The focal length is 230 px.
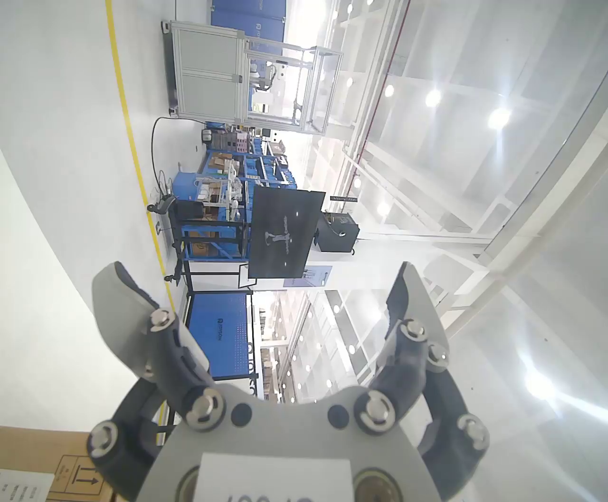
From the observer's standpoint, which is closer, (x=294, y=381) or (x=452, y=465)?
(x=452, y=465)

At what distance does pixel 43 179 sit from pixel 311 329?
6.395 meters

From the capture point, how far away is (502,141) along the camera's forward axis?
356.3 cm

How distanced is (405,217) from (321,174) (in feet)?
9.460

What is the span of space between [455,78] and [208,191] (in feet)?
15.151

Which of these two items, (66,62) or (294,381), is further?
(294,381)

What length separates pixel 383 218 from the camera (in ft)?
17.468

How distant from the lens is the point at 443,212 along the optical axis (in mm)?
4514

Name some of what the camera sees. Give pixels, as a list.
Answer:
- box [43, 455]

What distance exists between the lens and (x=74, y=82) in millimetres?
1097

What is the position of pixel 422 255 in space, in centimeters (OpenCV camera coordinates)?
(253.8, 0.8, 433.7)

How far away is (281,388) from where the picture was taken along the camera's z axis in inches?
242.15

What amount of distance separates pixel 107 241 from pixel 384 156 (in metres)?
5.596

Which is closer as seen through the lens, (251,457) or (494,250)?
(251,457)

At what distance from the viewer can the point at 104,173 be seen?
144.9 centimetres

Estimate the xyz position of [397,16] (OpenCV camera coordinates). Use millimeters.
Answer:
(1931, -4286, 3747)

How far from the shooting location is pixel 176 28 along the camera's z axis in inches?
85.99

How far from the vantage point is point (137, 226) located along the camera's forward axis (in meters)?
1.965
